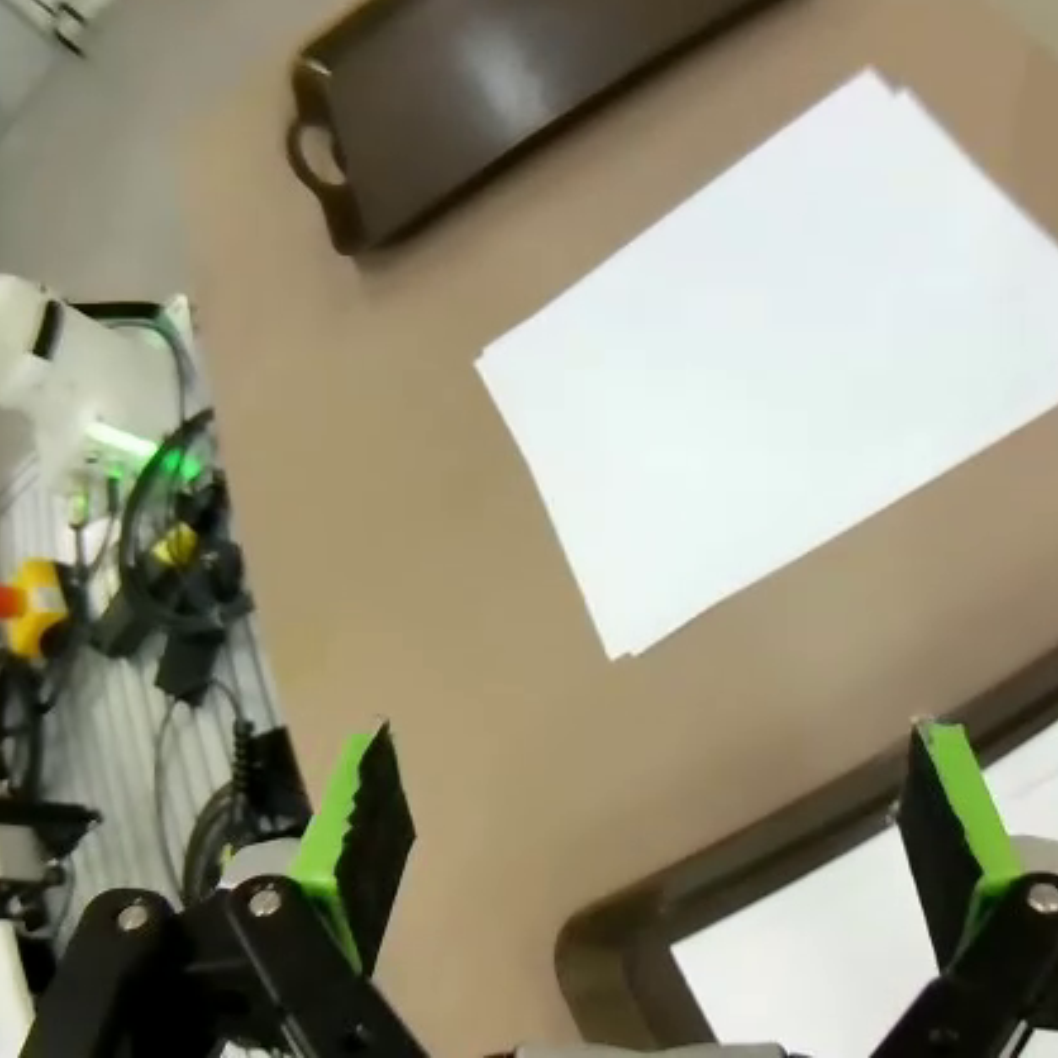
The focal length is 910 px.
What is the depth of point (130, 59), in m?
2.965
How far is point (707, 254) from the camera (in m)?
0.499
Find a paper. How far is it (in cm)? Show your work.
Pixel: (851, 312)
Endpoints: (539, 490), (1014, 207)
Span in pixels = √((1014 - 539)² + (490 - 207)²) = 553 px
True span ≈ 29.5 cm
Depth = focal length × true span / span in pixels = 910 × 29.5 / 553 = 48.5 cm
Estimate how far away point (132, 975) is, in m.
0.077
